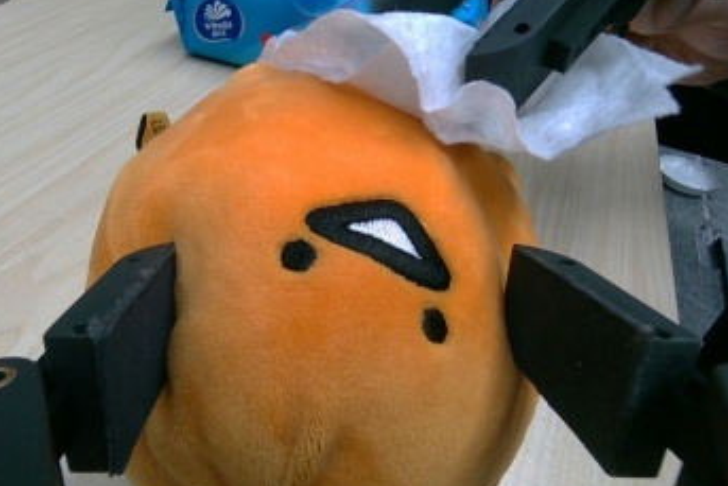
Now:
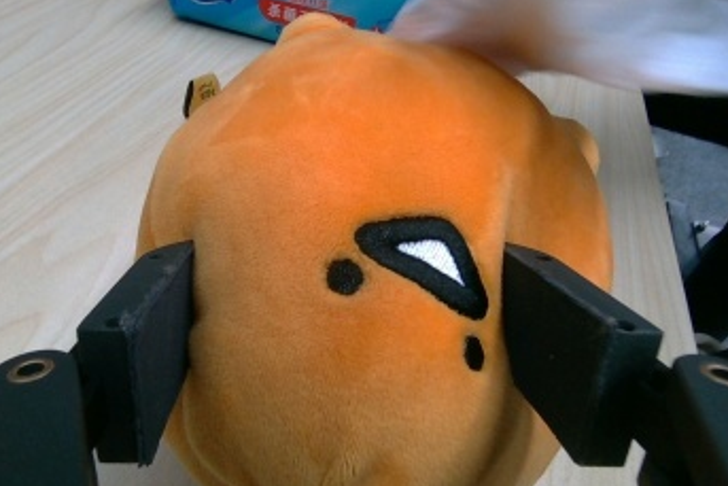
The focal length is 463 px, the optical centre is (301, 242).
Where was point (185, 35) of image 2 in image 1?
[195, 70]
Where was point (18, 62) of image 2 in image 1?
[38, 96]
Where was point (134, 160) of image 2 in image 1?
hidden
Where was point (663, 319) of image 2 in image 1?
hidden
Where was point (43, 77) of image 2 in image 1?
[58, 109]
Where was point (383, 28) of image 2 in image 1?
hidden
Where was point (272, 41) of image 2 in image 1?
hidden
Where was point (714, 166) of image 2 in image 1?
out of view
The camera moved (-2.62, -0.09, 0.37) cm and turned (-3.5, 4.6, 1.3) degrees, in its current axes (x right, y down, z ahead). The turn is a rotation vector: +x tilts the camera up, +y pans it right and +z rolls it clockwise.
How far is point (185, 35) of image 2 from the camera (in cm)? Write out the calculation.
In image 1: (195, 70)
Lens distortion: small
With the camera's turn undone = (195, 70) rotated by (3.5, -4.6, -1.3) degrees = (147, 36)
Disparity in x = 147 - 185 = -38 px
Pixels from centre = 147 - 301 = -154 px
Depth = (focal length · move right - pixels from centre · move ahead) / disparity = (463 · (-2.62) - (-154) · 0.37) / (-38) = (-1213.06 - (-56.98)) / (-38) = -1156.08 / (-38) = 30.4 cm
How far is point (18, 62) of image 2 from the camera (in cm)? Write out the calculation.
In image 1: (38, 96)
Lens distortion: small
With the camera's turn undone = (38, 96) rotated by (3.5, -4.6, -1.3) degrees = (-24, 63)
Disparity in x = -24 - 18 = -42 px
Pixels from centre = -24 - 301 = -325 px
Depth = (focal length · move right - pixels from centre · move ahead) / disparity = (463 · (-2.62) - (-325) · 0.37) / (-42) = (-1213.06 - (-120.25)) / (-42) = -1092.81 / (-42) = 26.0 cm
